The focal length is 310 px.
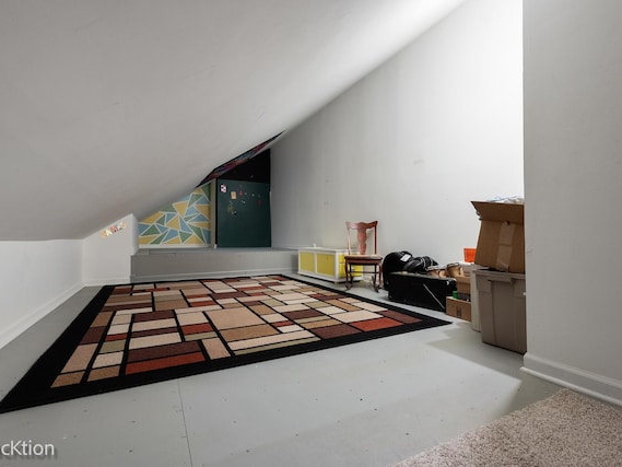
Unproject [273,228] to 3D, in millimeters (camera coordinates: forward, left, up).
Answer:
(7753, 930, 134)

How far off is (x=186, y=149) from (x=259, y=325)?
4.59 ft

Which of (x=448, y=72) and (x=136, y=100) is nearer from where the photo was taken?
(x=136, y=100)

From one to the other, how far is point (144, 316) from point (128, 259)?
221 centimetres

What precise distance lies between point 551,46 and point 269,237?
269 inches

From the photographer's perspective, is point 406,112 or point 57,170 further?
point 406,112

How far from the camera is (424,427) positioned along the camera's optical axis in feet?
3.64

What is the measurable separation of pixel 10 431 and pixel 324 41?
236cm

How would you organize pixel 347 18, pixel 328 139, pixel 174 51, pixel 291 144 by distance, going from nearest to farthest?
1. pixel 174 51
2. pixel 347 18
3. pixel 328 139
4. pixel 291 144

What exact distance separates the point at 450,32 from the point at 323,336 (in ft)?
11.1

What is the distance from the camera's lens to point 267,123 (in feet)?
11.1

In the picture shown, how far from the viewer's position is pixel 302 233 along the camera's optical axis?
6.32m

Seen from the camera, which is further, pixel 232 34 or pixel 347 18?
pixel 347 18

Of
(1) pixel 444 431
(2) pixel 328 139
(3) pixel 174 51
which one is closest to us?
(3) pixel 174 51

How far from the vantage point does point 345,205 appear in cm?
497

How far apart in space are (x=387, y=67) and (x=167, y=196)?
150 inches

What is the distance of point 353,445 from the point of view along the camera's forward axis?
1.01 metres

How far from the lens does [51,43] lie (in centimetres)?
65

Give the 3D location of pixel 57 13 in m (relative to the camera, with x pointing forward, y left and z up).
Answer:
(0.59, 0.48, 0.42)

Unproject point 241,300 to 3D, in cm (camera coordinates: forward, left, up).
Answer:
(320, 72, -68)

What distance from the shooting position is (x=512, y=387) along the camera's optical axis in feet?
4.64

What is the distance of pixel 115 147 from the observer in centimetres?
138

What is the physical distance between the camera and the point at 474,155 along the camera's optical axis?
308cm
